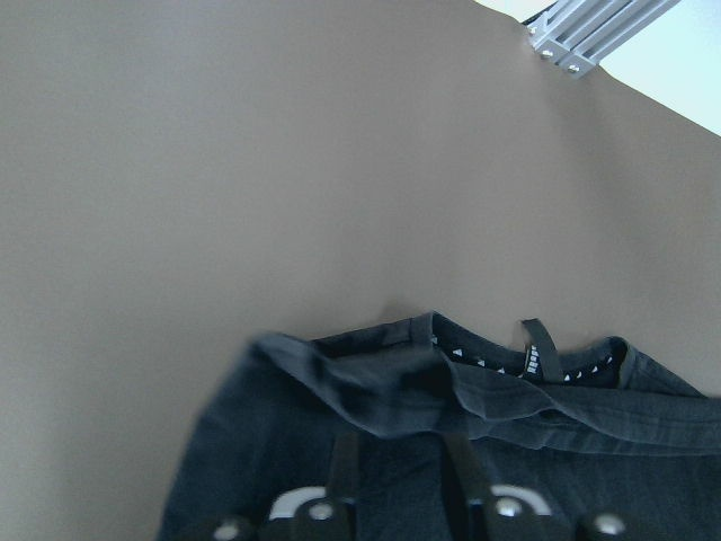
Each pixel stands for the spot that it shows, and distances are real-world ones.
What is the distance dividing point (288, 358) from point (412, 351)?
0.274 ft

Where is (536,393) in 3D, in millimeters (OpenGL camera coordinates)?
(126, -86, -374)

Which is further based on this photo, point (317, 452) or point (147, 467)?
point (317, 452)

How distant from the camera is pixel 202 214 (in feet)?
1.054

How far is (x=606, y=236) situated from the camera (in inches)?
18.89

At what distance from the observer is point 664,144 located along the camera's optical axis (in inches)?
21.91

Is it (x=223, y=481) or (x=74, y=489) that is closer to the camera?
(x=74, y=489)

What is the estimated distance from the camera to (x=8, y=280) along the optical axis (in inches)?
10.44

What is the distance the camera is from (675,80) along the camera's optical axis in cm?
59.3

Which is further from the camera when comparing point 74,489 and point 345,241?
point 345,241

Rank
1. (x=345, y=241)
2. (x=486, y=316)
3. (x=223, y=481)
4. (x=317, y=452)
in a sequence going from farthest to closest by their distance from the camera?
(x=486, y=316)
(x=345, y=241)
(x=317, y=452)
(x=223, y=481)

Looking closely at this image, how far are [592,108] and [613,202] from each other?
9.8 cm

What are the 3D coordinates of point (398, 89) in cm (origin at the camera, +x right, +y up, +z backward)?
(3.0, 14.6, -41.8)

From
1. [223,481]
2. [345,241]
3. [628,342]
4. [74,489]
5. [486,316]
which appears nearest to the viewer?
[74,489]

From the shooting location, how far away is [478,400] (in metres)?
0.350

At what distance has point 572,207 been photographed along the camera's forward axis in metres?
0.470

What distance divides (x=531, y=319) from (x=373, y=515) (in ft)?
0.635

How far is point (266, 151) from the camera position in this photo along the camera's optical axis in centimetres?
35.4

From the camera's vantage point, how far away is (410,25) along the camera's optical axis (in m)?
0.438

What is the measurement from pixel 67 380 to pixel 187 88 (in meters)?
0.195

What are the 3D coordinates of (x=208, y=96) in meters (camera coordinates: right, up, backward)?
(-0.101, 0.117, -0.347)

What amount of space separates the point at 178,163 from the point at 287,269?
9.4 cm

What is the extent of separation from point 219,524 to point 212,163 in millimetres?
265
